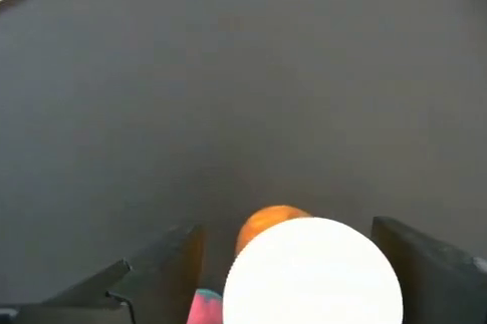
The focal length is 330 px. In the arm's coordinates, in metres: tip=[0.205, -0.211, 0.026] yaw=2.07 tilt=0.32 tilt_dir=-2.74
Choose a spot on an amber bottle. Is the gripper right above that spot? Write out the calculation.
Amber bottle: pixel (312, 289)
Going straight down, the gripper lands at: (295, 234)
Error right in the picture ≈ 0.000 m
Error up in the picture ≈ -0.008 m
Picture right, in the arm's axes = (cos(yaw), sin(yaw)) = (cos(2.07), sin(2.07)) = (-0.479, 0.878)
Picture up, in the arm's axes = (-sin(yaw), cos(yaw)) = (-0.878, -0.479)
Move = error right · picture right + error up · picture up = 0.000 · (-0.479, 0.878) + (-0.008) · (-0.878, -0.479) = (0.007, 0.004) m
Target = tip + move = (0.205, -0.211) + (0.007, 0.004) = (0.212, -0.207) m
Distance to move = √(0.007² + 0.004²) = 0.008 m
Lined up (within 0.02 m)? 0.008 < 0.02, so yes
